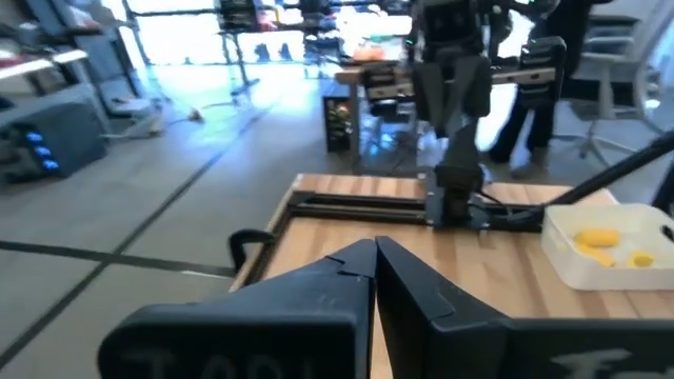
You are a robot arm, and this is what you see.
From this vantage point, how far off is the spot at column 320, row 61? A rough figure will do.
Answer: 4.6 m
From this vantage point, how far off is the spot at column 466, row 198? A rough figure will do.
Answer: 0.7 m
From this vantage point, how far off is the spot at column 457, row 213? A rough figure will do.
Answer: 0.7 m
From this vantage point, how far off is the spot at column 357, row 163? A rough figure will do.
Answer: 2.5 m
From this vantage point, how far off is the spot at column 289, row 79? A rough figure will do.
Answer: 4.9 m
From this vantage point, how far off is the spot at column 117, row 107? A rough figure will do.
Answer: 3.8 m
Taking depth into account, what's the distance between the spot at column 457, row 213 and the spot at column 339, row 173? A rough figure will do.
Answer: 2.0 m
